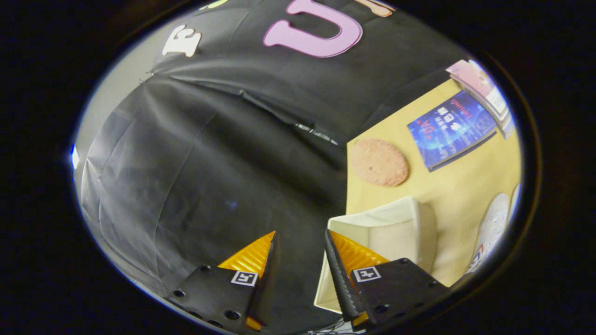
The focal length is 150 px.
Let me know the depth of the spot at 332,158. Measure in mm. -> ~736 mm
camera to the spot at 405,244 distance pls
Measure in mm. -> ~256 mm
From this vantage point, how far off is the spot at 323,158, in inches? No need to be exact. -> ~28 in
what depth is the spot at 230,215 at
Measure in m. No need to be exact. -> ~0.45 m
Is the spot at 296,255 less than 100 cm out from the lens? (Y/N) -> Y
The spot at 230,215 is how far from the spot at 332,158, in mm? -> ~537 mm
